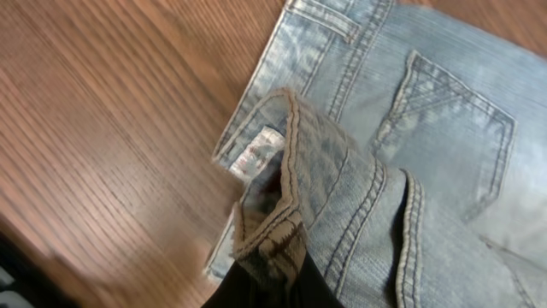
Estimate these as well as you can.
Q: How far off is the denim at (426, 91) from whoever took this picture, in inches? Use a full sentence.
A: The z-distance from the camera to the denim at (426, 91) is 8.6 in.
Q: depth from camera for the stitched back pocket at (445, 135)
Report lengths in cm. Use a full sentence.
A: Measured from the camera, the stitched back pocket at (445, 135) is 22.6 cm away.
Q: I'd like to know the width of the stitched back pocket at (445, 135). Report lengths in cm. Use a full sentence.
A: Side to side, the width of the stitched back pocket at (445, 135) is about 8.2 cm.
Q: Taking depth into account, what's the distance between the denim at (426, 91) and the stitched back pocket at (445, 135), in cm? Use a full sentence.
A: As the crow flies, the denim at (426, 91) to the stitched back pocket at (445, 135) is 4.1 cm.
